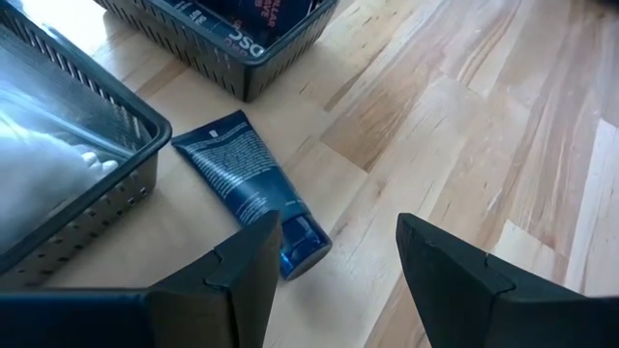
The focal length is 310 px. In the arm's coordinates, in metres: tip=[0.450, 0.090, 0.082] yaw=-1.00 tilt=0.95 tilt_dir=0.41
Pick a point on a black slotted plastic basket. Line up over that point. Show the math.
Black slotted plastic basket: at (244, 73)
Going straight down, the gripper lands at: (311, 271)
Offset right in the picture ≈ -0.044 m
Offset up in the picture ≈ 0.087 m
Picture right, in the arm's axes = (cos(yaw), sin(yaw)) = (cos(-1.00), sin(-1.00)) = (0.540, -0.841)
Picture up, in the arm's axes = (-sin(yaw), cos(yaw)) = (0.841, 0.540)
Move = offset right * picture right + offset up * picture up = -0.044 * (0.540, -0.841) + 0.087 * (0.841, 0.540) = (0.049, 0.084) m
Goal = tip + move = (0.450, 0.090) + (0.049, 0.084) = (0.499, 0.174) m
Distance to move = sqrt(0.049^2 + 0.084^2) = 0.097 m
Lined up already (within 0.02 m)? 0.097 >= 0.02, so no
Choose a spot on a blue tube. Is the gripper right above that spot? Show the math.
Blue tube: at (222, 148)
Going straight down, the gripper lands at: (311, 271)
Offset right in the picture ≈ -0.051 m
Offset up in the picture ≈ 0.065 m
Picture right, in the arm's axes = (cos(yaw), sin(yaw)) = (cos(-1.00), sin(-1.00)) = (0.540, -0.841)
Picture up, in the arm's axes = (-sin(yaw), cos(yaw)) = (0.841, 0.540)
Move = offset right * picture right + offset up * picture up = -0.051 * (0.540, -0.841) + 0.065 * (0.841, 0.540) = (0.027, 0.078) m
Goal = tip + move = (0.450, 0.090) + (0.027, 0.078) = (0.477, 0.168) m
Distance to move = sqrt(0.027^2 + 0.078^2) = 0.083 m
Lined up (within 0.02 m)? 0.083 >= 0.02, so no
